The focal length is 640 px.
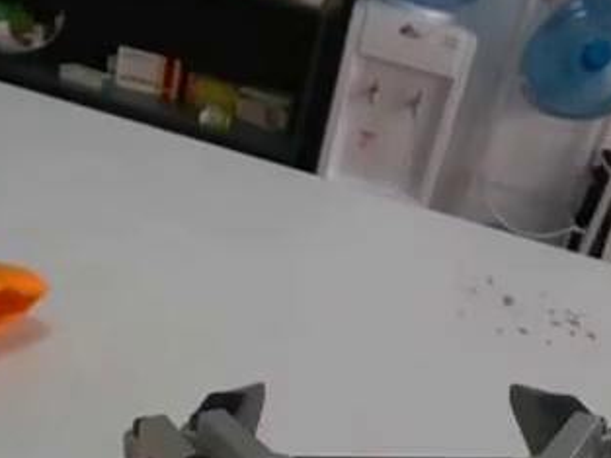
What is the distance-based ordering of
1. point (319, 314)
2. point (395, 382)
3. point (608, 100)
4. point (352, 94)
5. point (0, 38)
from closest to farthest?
point (395, 382)
point (319, 314)
point (608, 100)
point (352, 94)
point (0, 38)

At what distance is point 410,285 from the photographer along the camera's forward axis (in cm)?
50.3

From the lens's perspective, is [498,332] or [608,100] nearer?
[498,332]

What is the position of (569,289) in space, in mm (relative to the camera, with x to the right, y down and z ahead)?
(237, 54, 555)

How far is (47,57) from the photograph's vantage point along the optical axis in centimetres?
199.4

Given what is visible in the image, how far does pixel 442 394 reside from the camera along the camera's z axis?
386mm

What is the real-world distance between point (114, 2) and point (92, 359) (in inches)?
72.05

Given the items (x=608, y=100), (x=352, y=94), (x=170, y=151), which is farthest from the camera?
(x=352, y=94)

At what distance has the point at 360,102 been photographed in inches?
61.77

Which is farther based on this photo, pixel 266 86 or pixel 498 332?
pixel 266 86

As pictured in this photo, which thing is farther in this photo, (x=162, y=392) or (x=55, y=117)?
(x=55, y=117)

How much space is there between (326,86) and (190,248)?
1424mm

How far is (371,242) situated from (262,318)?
167mm

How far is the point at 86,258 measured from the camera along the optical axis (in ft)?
1.457

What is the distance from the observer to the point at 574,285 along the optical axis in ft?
1.857

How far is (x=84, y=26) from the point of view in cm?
201.5

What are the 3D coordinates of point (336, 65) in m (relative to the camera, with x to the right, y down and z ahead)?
(0.090, -0.454, 1.788)

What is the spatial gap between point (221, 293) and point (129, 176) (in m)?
0.188

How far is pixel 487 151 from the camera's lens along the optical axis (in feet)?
6.186

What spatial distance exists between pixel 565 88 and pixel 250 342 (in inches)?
49.20

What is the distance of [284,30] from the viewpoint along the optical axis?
73.74 inches

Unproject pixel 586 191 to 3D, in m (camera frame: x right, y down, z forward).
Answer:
(0.823, -0.109, 1.809)

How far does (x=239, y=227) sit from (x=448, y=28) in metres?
1.133
